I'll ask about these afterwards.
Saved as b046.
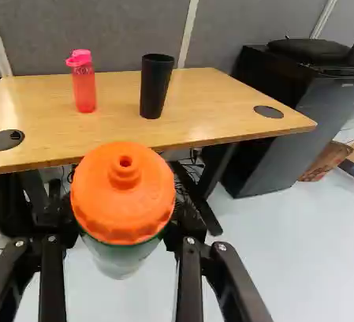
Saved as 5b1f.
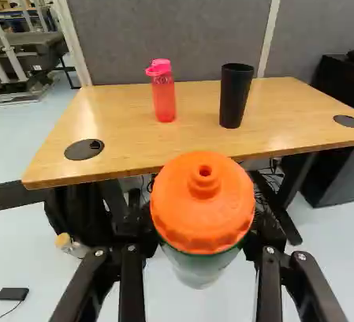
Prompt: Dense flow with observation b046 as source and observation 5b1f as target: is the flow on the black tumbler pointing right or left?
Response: right

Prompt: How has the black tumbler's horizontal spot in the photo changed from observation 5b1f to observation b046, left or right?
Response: left

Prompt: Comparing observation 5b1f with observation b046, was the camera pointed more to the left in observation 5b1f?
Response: yes

